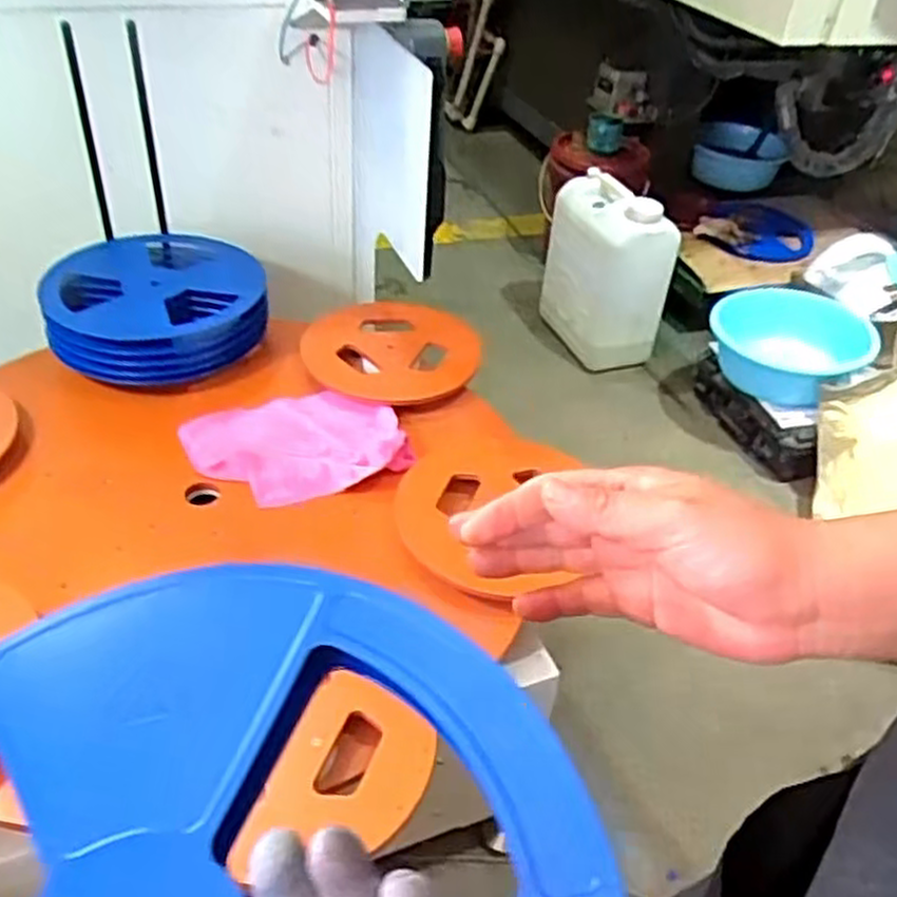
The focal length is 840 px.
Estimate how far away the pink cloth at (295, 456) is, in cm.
115.5
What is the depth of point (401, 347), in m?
1.320
